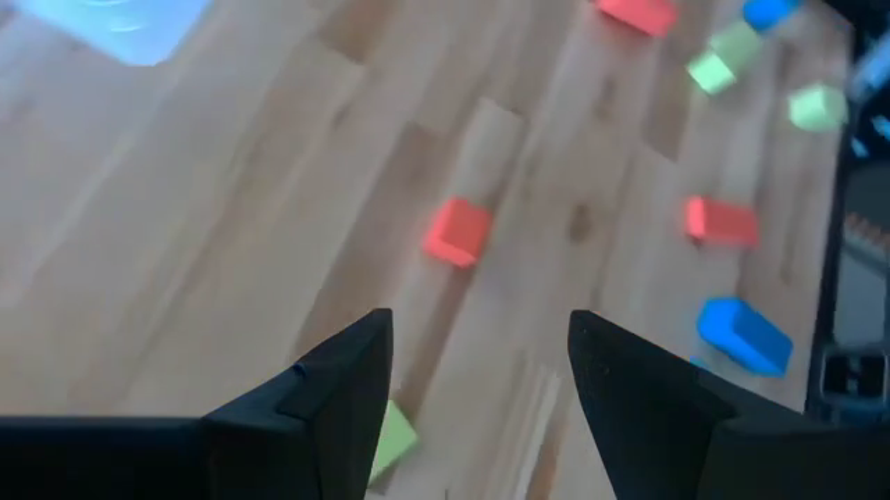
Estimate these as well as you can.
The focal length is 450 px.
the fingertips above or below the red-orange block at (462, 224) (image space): below
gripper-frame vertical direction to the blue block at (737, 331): down
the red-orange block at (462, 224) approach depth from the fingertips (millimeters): 179
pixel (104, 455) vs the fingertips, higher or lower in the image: lower
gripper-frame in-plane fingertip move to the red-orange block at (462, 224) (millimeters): left by 2 / down by 24
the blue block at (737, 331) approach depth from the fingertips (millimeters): 201
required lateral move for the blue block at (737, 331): right
